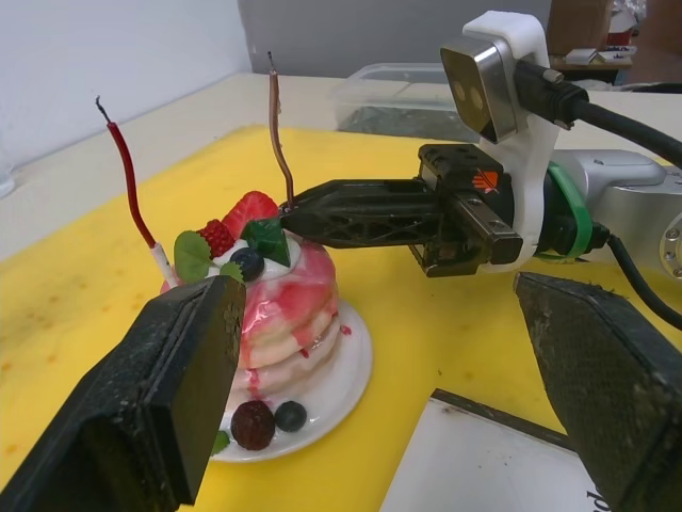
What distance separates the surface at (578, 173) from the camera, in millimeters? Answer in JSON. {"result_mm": 203}
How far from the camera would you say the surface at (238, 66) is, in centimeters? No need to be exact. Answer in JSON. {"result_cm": 92}
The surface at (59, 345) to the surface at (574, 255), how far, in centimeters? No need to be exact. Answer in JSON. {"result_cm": 31}
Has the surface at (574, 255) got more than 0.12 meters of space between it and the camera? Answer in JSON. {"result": true}
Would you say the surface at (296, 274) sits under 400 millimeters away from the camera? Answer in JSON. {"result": true}
